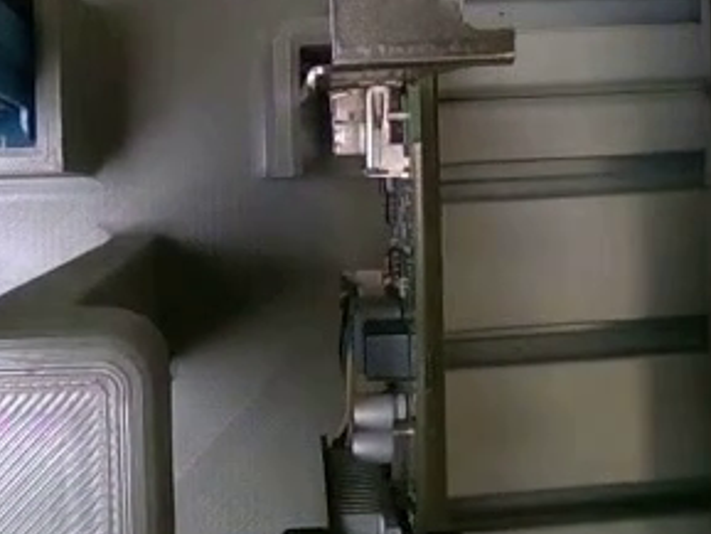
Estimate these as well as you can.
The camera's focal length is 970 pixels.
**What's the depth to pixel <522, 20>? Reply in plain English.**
I'd estimate 9.0 inches.

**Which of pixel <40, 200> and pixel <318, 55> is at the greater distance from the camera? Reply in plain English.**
It would be pixel <40, 200>.

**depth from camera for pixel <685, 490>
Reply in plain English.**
Its depth is about 9.5 inches.

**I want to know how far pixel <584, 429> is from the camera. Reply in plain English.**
About 9.4 inches from the camera.

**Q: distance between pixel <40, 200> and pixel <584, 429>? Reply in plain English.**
About 5.4 inches.

